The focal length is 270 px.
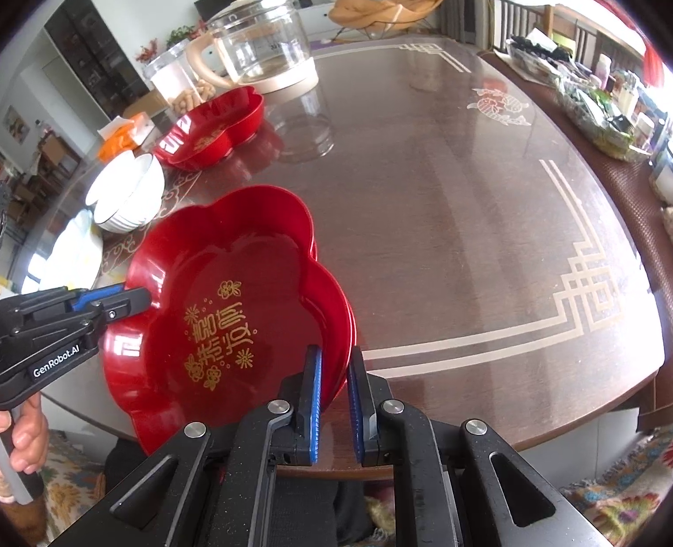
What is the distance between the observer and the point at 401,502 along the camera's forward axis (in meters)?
0.043

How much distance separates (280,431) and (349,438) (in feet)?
0.331

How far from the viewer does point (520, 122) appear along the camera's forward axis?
243mm

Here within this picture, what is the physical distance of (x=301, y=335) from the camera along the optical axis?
14.8cm

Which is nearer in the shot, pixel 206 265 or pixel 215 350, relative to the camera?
pixel 215 350

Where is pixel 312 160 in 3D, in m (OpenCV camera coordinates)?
(-0.024, -0.118, 0.266)

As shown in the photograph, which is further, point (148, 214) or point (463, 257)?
point (148, 214)

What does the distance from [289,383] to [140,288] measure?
0.461ft

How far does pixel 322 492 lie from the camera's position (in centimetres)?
19.1

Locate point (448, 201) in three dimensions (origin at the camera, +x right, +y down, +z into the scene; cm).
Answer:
(9.5, -6.1, 21.0)

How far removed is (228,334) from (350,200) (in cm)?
14.8

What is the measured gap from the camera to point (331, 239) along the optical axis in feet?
0.706

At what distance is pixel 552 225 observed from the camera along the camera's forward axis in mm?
180

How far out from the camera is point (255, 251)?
0.602ft

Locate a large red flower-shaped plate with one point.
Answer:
(244, 265)

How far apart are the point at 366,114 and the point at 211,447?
34.3cm

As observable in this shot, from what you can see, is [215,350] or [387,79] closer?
[215,350]

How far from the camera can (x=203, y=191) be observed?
286mm
